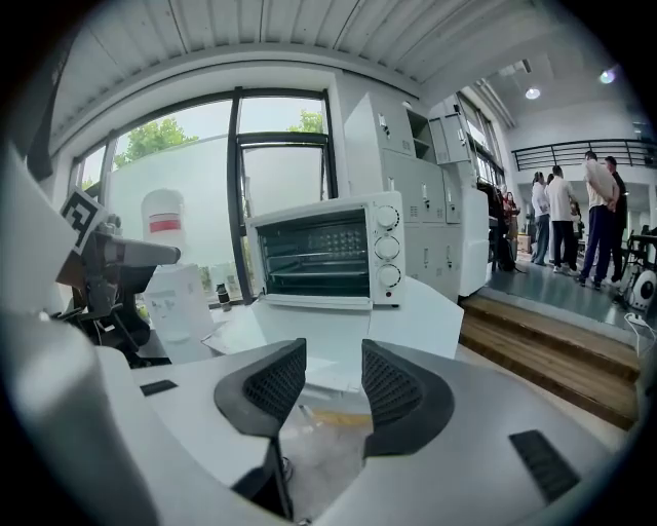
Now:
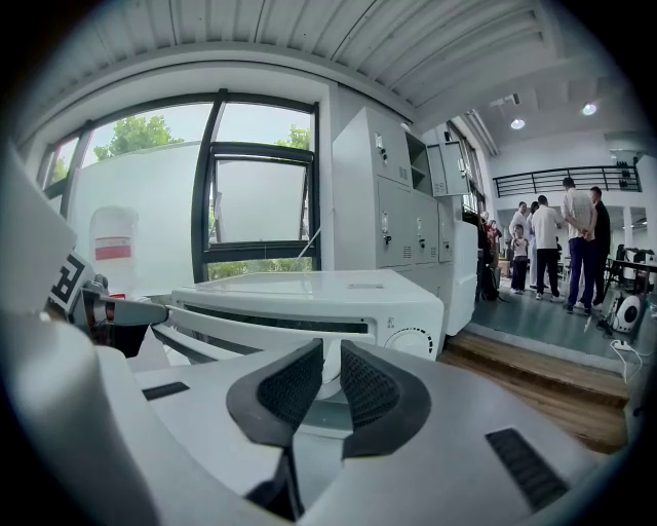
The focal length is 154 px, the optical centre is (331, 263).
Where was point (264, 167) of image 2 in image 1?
[284, 152]
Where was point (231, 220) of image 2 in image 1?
[259, 199]
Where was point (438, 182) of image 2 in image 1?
[441, 151]
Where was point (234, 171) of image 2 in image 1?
[259, 157]
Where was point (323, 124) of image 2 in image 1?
[334, 108]
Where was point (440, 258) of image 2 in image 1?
[448, 219]
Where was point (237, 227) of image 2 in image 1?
[265, 204]
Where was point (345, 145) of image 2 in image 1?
[355, 125]
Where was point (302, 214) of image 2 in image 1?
[321, 188]
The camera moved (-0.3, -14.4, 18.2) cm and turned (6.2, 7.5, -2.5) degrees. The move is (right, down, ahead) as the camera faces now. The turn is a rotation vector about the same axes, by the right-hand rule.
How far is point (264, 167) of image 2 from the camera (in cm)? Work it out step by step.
Same point in image 1: (284, 152)
Lens distortion: too large to triangulate
Estimated depth: about 113.4 cm
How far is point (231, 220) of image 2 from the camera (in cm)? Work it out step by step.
Same point in image 1: (259, 199)
Lens distortion: too large to triangulate
Estimated depth: about 109.5 cm
